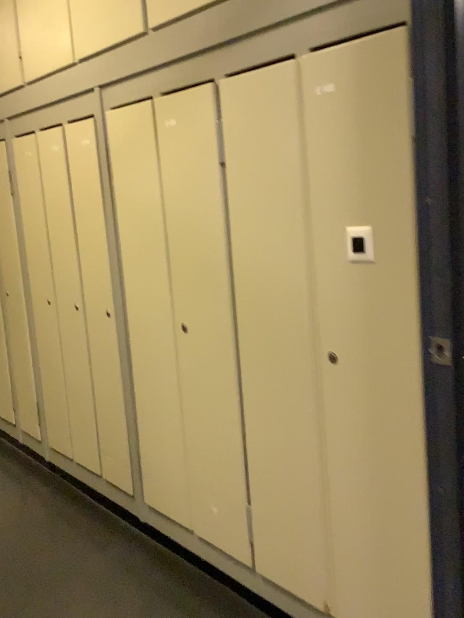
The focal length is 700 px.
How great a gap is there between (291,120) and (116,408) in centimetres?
163

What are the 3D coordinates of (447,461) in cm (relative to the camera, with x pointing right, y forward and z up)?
(44, 144, -31)

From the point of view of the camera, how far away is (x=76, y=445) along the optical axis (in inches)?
137

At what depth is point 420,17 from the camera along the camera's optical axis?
1316 millimetres

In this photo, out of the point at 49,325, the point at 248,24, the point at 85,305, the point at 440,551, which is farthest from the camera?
the point at 49,325

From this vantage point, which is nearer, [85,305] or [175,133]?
[175,133]

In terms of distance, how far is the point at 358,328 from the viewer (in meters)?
1.81

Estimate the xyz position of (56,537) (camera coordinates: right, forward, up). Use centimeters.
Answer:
(-76, 311, -99)

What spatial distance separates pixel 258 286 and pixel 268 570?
94 centimetres

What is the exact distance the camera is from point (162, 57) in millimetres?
2359

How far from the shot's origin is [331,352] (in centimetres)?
190

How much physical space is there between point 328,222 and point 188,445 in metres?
1.13

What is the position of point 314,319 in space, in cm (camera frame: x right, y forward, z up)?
(23, 193, -3)

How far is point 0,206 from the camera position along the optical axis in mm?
3872

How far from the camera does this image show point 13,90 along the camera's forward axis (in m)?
3.48

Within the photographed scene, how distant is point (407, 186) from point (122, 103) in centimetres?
140

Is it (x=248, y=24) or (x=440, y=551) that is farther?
(x=248, y=24)

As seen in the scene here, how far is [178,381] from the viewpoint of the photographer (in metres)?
2.59

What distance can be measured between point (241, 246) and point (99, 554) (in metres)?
1.54

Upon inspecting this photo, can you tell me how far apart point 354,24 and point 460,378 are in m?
0.88

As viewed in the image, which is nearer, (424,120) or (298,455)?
(424,120)

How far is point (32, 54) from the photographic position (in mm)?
3198

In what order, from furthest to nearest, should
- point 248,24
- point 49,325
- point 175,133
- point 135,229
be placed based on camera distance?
point 49,325, point 135,229, point 175,133, point 248,24
